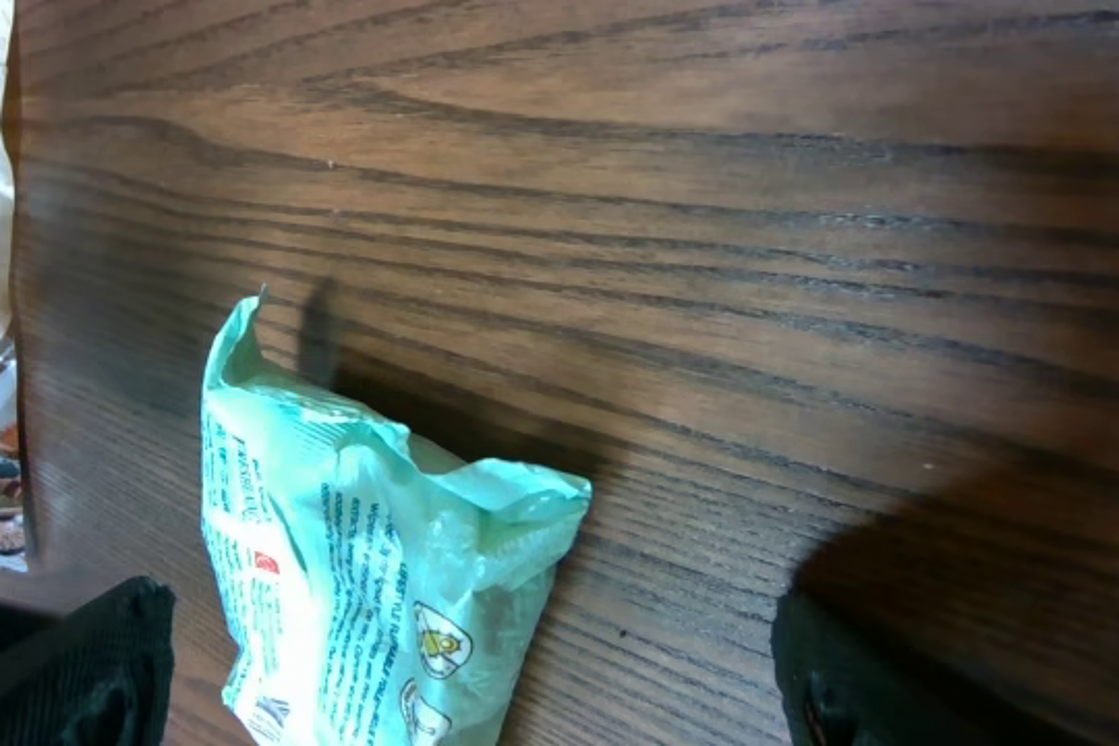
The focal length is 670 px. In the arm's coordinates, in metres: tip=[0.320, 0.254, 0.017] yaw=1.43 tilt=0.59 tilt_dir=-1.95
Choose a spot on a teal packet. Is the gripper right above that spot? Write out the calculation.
Teal packet: pixel (386, 546)
Where the gripper would land: (533, 573)
Offset right in the image ≈ -0.022 m
Offset up in the image ≈ 0.002 m
Image right, in the arm's axes = (cos(yaw), sin(yaw)) = (cos(1.43), sin(1.43)) = (0.140, 0.990)
Image up, in the arm's axes = (-sin(yaw), cos(yaw)) = (-0.990, 0.140)
Move = offset right · image right + offset up · image up = -0.022 · (0.140, 0.990) + 0.002 · (-0.990, 0.140) = (-0.005, -0.021) m
Target = tip + move = (0.320, 0.254) + (-0.005, -0.021) = (0.315, 0.233) m
Distance to move = √((-0.005)² + (-0.021)²) = 0.022 m
Lined up (within 0.02 m)? 0.022 ≥ 0.02, so no
